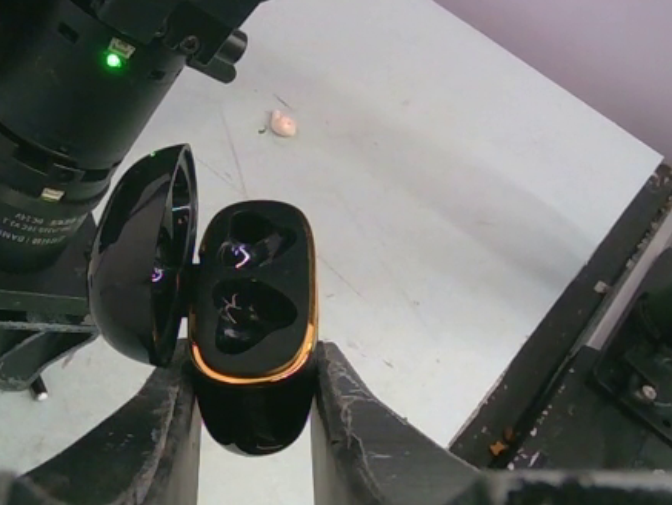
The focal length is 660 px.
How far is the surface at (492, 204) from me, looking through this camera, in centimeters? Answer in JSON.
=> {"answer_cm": 56.1}
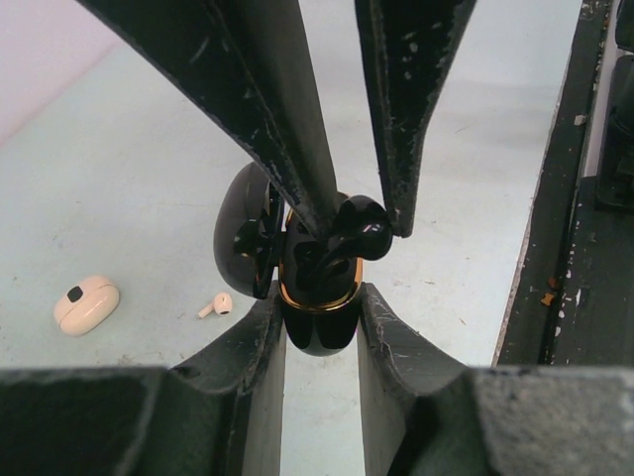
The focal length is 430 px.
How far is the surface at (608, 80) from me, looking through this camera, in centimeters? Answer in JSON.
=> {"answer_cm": 40.5}
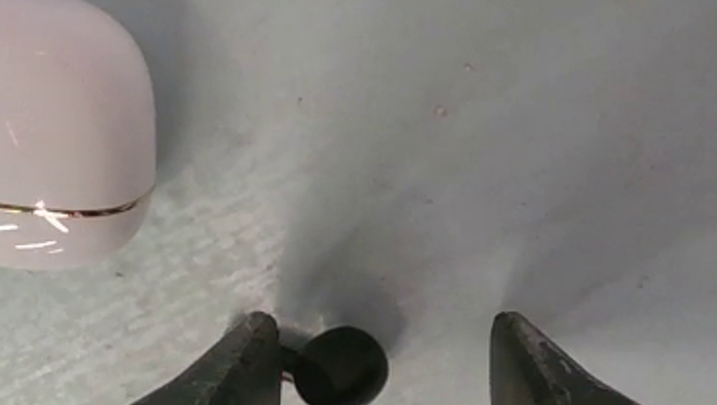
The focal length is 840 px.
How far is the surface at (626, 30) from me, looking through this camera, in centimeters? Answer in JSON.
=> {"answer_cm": 12.4}
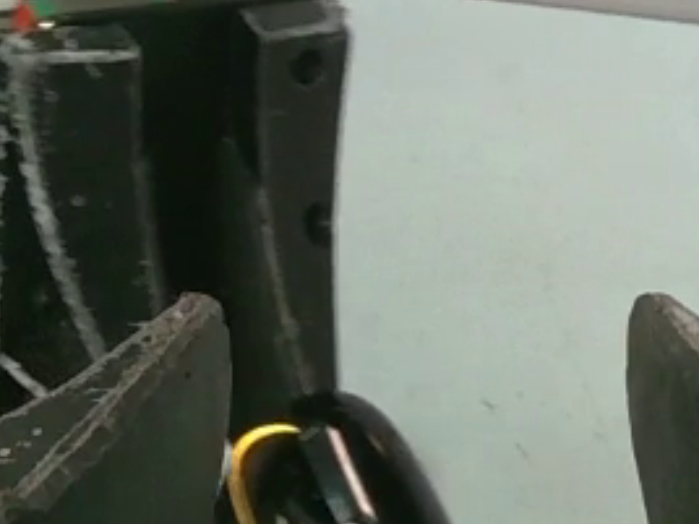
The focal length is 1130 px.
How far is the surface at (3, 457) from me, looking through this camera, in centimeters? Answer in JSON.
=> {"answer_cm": 9.5}
